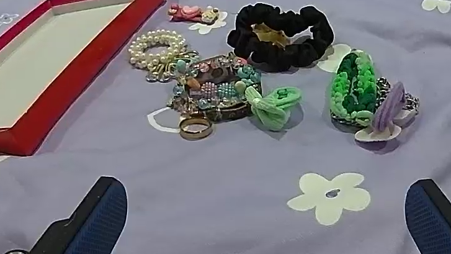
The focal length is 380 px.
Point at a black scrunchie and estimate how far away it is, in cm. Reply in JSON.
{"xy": [301, 54], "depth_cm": 31.4}
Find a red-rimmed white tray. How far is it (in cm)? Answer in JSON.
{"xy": [15, 90], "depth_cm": 35.2}
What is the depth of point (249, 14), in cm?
33.0
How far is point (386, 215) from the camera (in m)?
0.174
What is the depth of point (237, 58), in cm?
30.9
